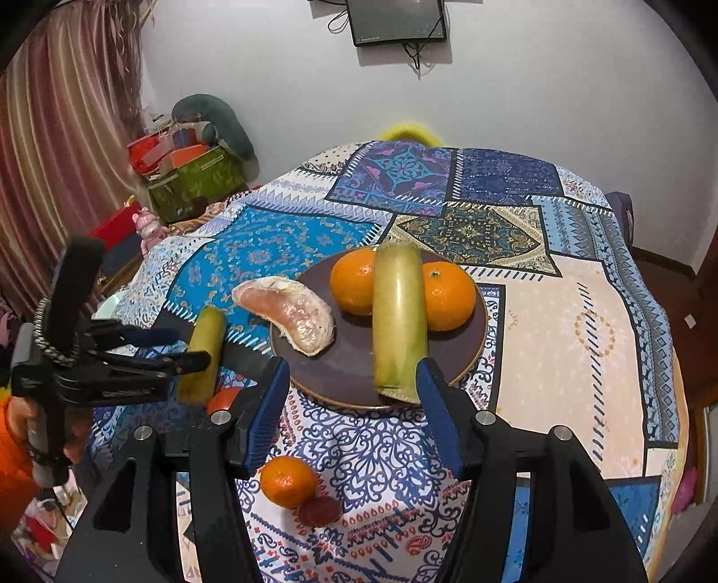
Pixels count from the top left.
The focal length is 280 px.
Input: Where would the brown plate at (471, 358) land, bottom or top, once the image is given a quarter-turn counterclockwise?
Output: Top.
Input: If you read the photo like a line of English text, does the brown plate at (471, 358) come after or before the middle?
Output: After.
